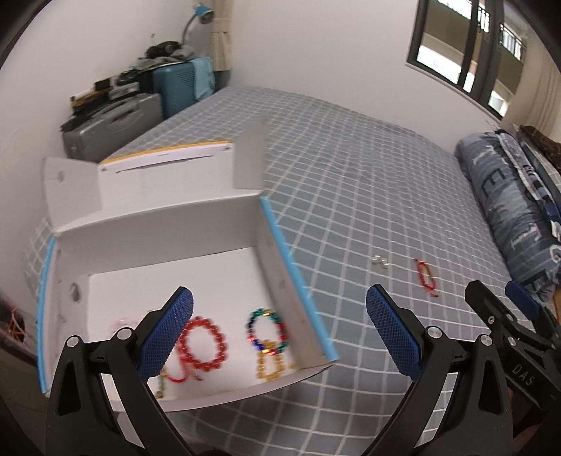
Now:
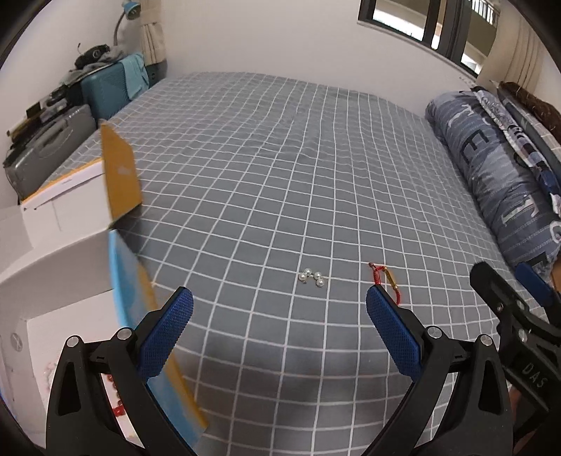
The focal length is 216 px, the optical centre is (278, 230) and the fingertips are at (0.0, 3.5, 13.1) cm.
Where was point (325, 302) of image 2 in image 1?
[388, 279]
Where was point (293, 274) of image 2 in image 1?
[366, 258]
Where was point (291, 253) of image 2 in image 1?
[363, 244]
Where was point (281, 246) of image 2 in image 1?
[357, 238]
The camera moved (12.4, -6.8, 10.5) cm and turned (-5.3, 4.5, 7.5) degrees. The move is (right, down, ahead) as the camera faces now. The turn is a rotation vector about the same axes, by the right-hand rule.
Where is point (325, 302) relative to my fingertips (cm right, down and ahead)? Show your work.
Match in image 1: (388, 279)
Lens distortion: large, but it mostly cancels out here
Corrected for the turn = (388, 279) rotated by (5.3, -4.5, -7.5) degrees = (370, 244)
Parallax in y = 244 − 302 = -58 px
Pixels from centre = 244 − 230 = 14 px
Depth = (focal length × move down − pixels from centre × move ahead) ÷ parallax = (216 × (-6.8) − 14 × 10.5) ÷ (-58) = (-1468.8 − 147) ÷ (-58) = -1615.8 ÷ (-58) = 27.9 cm
Right of the camera ≈ 6.3 cm
Down from the camera ≈ 9.8 cm
From the fingertips = (right, down, depth) − fingertips = (6.3, 9.8, 27.9) − (0.0, 3.5, 13.1) = (6.3, 6.3, 14.8) cm
Between the fingers? no
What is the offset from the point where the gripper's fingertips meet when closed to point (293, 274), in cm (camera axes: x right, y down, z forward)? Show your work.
Match in image 1: (366, 258)
Lens distortion: too large to triangulate
Depth ≈ 31.0 cm
Right of the camera ≈ 2.2 cm
Down from the camera ≈ 6.5 cm
From the fingertips = (right, down, depth) − fingertips = (2.2, 6.5, 31.0) − (0.0, 3.5, 13.1) = (2.2, 3.0, 17.9) cm
Between the fingers? no
